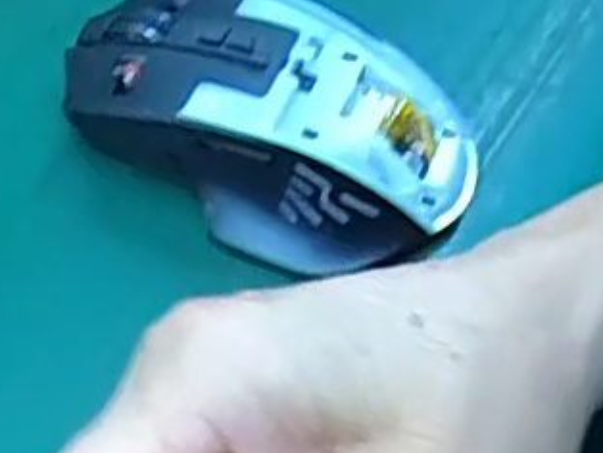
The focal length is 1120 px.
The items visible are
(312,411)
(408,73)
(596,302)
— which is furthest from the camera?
(408,73)

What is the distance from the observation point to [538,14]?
13.78 inches

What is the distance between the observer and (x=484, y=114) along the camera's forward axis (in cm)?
33.2

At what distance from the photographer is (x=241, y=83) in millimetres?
290

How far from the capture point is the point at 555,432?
0.192m

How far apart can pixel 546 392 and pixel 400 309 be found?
0.091 ft

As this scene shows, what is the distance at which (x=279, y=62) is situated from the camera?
29.3 centimetres

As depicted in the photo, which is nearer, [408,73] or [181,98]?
[181,98]

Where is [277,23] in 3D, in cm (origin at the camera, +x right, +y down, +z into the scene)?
(-0.7, -5.5, 30.2)

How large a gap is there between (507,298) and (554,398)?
0.020 meters

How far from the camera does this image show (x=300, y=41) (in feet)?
0.984

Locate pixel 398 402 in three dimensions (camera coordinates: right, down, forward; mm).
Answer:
(16, 28, 186)

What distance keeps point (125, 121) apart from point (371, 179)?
0.219ft

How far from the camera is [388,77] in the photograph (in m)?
0.307

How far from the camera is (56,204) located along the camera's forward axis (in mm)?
311

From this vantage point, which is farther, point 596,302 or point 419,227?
point 419,227

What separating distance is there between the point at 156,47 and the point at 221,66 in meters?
0.022

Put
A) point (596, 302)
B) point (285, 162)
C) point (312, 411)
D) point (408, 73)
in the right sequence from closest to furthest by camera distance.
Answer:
point (312, 411) → point (596, 302) → point (285, 162) → point (408, 73)

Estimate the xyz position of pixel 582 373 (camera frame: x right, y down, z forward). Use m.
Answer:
(0.050, 0.026, 0.203)

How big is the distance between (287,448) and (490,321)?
0.138 feet

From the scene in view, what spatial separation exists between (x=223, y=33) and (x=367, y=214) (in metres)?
0.061

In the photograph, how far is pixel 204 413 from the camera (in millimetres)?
182

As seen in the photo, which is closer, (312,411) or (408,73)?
(312,411)
